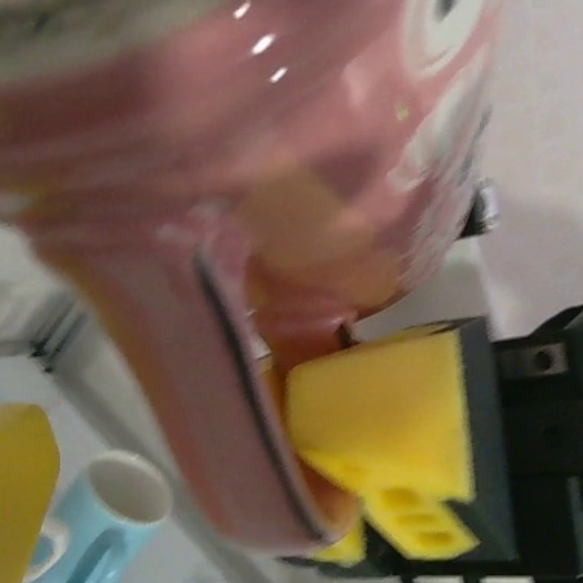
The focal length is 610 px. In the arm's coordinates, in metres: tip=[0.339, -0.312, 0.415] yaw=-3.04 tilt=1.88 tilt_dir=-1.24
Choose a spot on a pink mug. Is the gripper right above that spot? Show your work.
Pink mug: at (213, 90)
Spot straight below the gripper: (303, 514)
Offset right in the image ≈ -0.037 m
Offset up in the image ≈ -0.041 m (as if seen from straight overhead; perspective puts the point's pixel above the landing spot)
Image right, in the arm's axes = (cos(yaw), sin(yaw)) = (cos(-3.04), sin(-3.04)) = (-0.995, -0.101)
Image up, in the arm's axes = (-sin(yaw), cos(yaw)) = (0.101, -0.995)
Move = offset right × image right + offset up × image up = -0.037 × (-0.995, -0.101) + (-0.041) × (0.101, -0.995) = (0.033, 0.045) m
Target = tip + move = (0.339, -0.312) + (0.033, 0.045) = (0.372, -0.267) m
Length of the move = √(0.033² + 0.045²) = 0.056 m
Lined up (within 0.02 m)? 0.056 ≥ 0.02, so no
